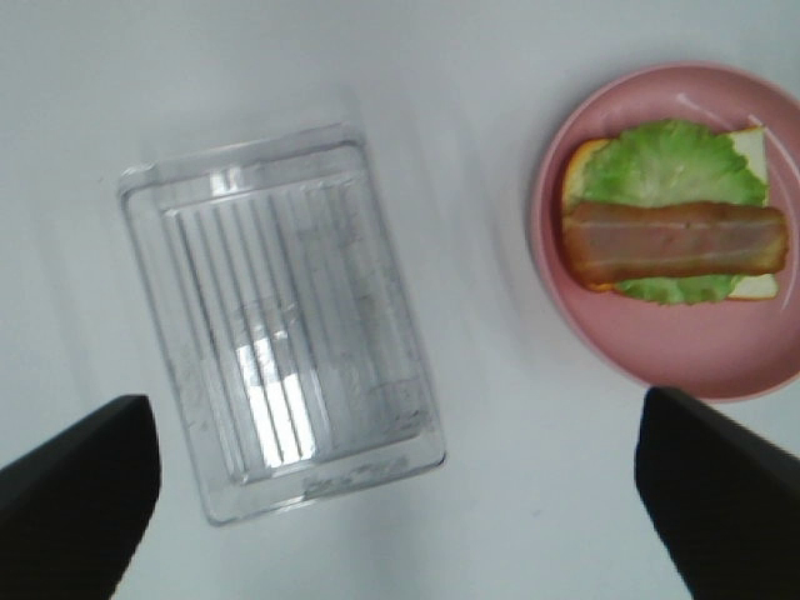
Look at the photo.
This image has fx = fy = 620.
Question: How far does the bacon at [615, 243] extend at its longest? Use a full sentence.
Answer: The maximum extent of the bacon at [615, 243] is roughly 13.2cm.

